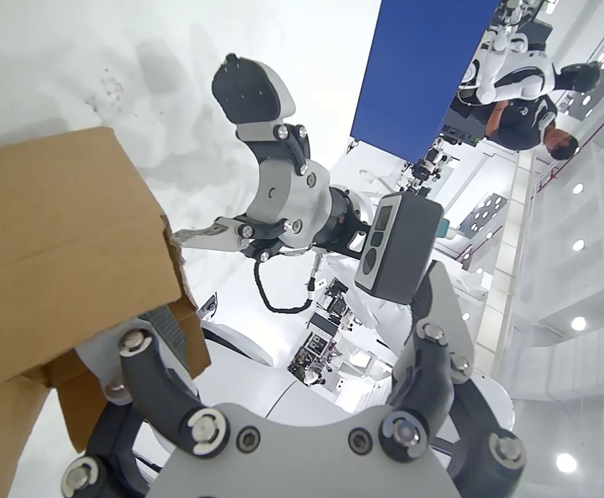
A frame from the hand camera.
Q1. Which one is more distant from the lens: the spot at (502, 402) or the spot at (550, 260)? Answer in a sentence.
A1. Given the spot at (502, 402) and the spot at (550, 260), the farther one from the lens is the spot at (550, 260).

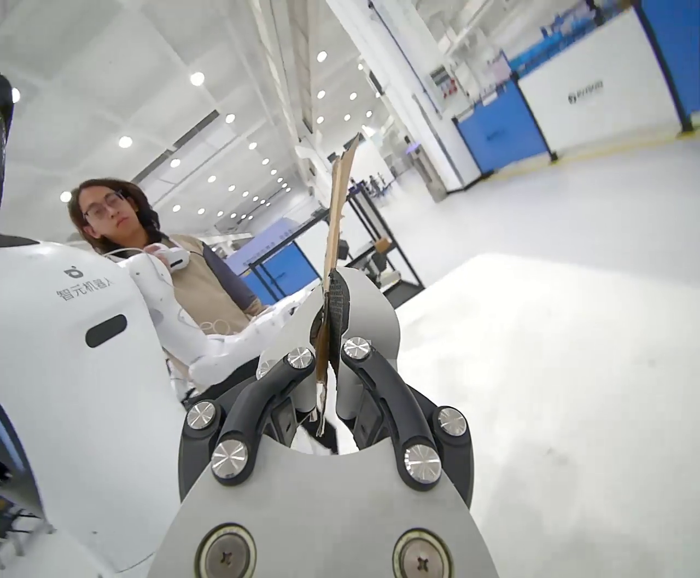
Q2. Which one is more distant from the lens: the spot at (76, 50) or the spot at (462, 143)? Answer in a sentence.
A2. Given the spot at (76, 50) and the spot at (462, 143), the farther one from the lens is the spot at (462, 143).

